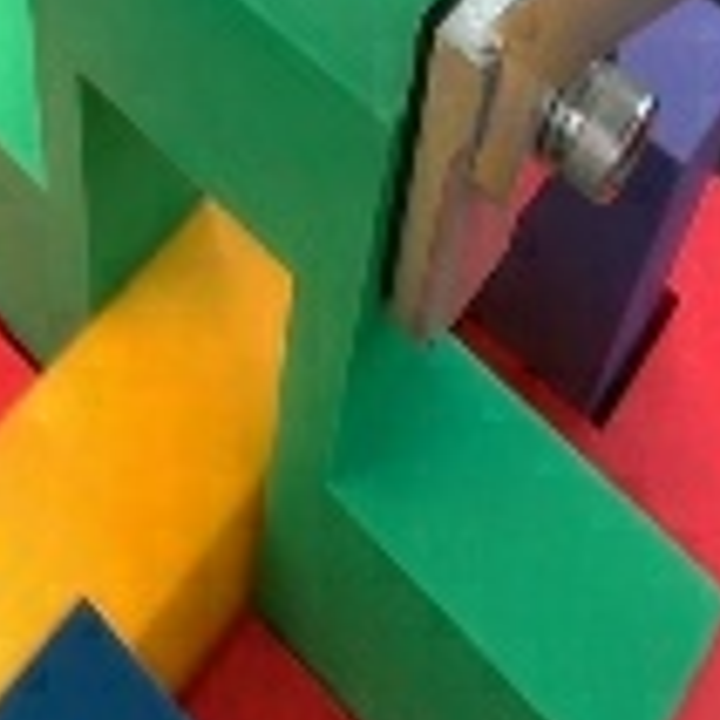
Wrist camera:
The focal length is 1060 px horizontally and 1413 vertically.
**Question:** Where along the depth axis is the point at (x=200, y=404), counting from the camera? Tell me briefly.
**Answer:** Maybe 17.5 centimetres.

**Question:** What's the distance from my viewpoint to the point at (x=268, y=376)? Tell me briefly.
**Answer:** Close to 17.9 centimetres.

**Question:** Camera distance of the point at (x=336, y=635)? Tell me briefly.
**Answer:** I'd say 17.8 centimetres.

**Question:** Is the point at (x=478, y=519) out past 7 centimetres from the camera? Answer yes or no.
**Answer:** Yes

